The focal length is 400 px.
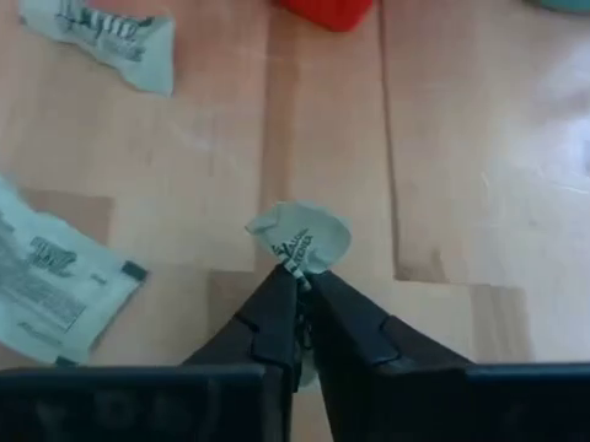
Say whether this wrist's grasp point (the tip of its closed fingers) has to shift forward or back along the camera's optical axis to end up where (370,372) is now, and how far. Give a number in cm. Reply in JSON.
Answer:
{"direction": "back", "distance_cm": 4.7}

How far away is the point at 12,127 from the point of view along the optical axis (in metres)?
0.119

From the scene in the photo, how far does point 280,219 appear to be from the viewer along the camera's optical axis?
4.18 inches

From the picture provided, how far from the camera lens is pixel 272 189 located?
128mm

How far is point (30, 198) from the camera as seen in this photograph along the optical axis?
0.371 ft

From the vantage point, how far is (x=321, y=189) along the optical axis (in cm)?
13.2

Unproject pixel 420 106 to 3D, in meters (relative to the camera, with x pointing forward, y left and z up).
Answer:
(0.151, -0.046, 0.043)

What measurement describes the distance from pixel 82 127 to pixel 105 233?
3.7 cm

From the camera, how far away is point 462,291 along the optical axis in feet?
0.424

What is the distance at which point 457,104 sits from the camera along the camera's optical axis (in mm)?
154

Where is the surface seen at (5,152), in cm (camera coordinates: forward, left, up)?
(11.6, 8.8, 2.1)

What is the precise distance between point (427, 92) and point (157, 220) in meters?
0.109

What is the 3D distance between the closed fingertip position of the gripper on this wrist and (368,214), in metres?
0.036

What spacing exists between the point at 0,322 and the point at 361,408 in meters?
0.090

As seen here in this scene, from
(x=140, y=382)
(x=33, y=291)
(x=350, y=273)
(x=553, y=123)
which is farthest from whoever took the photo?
(x=553, y=123)

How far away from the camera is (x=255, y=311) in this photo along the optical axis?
77mm

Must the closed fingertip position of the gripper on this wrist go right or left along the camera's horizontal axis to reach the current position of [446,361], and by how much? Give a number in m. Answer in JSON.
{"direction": "right", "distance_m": 0.019}

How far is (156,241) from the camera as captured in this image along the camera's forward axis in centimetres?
11.6

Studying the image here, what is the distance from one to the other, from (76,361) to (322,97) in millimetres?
113

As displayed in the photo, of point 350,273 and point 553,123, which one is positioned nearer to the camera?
point 350,273

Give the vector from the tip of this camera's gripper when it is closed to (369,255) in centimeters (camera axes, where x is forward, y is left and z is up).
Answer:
(1.8, -1.9, 0.7)

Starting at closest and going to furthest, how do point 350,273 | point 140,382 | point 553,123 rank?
point 140,382
point 350,273
point 553,123

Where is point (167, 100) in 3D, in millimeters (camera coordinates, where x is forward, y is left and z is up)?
(132, 43, 41)

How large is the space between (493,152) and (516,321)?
0.060m

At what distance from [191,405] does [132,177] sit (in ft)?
0.328

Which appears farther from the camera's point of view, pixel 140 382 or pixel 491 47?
pixel 491 47
